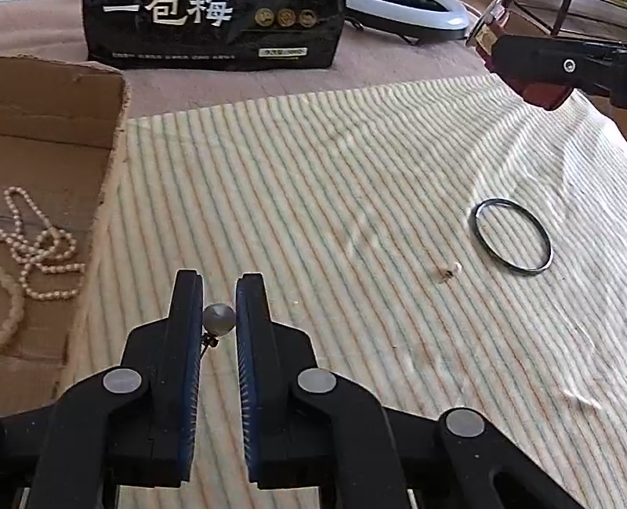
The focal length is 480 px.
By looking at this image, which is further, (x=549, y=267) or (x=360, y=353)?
(x=549, y=267)

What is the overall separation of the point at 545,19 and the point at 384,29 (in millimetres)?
1784

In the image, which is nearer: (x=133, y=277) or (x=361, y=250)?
(x=133, y=277)

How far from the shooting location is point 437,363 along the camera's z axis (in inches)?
10.16

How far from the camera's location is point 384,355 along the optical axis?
25.4cm

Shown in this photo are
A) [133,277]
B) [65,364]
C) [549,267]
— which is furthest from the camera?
[549,267]

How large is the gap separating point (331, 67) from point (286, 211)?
0.701 ft

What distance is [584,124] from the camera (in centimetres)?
48.6

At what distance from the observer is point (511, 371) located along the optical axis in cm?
26.5

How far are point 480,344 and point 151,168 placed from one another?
0.773 ft

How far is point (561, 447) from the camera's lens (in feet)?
0.777

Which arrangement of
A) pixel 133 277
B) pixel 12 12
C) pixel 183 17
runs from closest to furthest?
pixel 133 277
pixel 183 17
pixel 12 12

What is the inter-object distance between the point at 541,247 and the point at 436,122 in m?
0.150

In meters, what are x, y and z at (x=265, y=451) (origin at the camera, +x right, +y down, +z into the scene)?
(-0.006, 0.032, 0.073)

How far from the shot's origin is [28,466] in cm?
6.3

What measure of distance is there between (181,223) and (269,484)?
22.3 cm

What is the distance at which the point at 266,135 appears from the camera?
1.141 ft

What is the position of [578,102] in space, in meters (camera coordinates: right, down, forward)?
(0.347, -0.171, 0.530)

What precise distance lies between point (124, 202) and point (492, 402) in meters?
0.247

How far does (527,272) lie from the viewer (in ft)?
1.041

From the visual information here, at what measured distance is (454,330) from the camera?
0.903ft

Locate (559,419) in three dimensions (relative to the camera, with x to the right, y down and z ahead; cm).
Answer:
(14.8, 10.2, 24.8)
